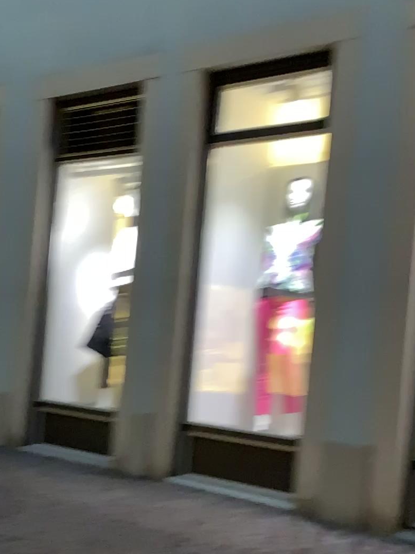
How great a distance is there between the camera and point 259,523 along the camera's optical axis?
14.1ft

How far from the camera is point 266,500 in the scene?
4866 millimetres

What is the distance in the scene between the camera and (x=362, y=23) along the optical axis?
4.77 m

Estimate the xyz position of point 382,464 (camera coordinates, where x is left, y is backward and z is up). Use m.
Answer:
(-0.91, -4.36, -0.97)

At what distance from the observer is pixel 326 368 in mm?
4621

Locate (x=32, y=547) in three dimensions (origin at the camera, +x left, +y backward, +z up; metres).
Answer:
(0.78, -3.64, -1.20)

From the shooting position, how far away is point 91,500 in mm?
4619

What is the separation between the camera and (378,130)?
4613 mm

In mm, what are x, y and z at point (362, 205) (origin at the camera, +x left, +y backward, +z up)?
(-834, -4630, 380)

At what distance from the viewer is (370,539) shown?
13.5 ft

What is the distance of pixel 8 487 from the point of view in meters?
4.79

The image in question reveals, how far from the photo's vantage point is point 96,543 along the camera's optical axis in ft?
12.3
